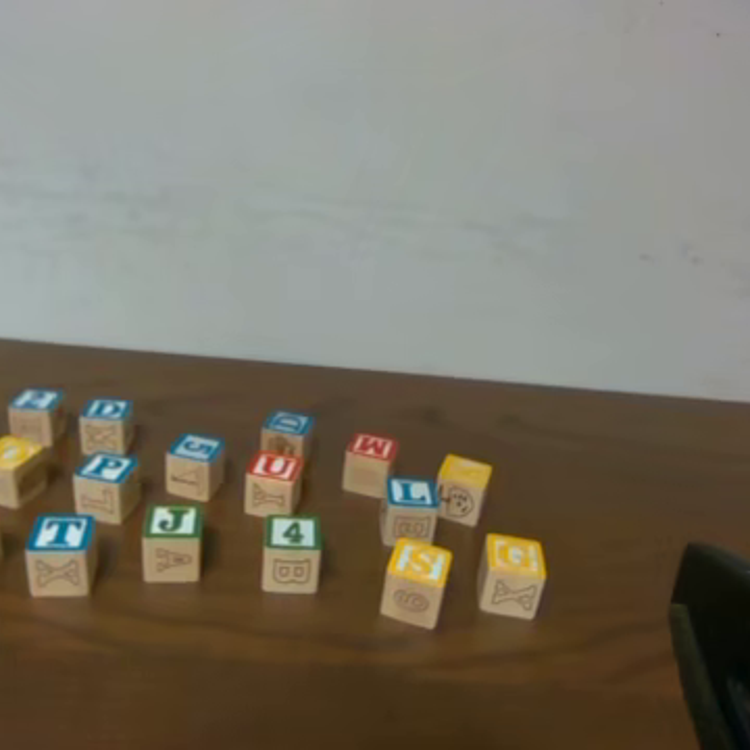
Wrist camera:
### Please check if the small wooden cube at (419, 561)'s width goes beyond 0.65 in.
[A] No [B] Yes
[B]

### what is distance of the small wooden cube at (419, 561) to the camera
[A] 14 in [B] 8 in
[A]

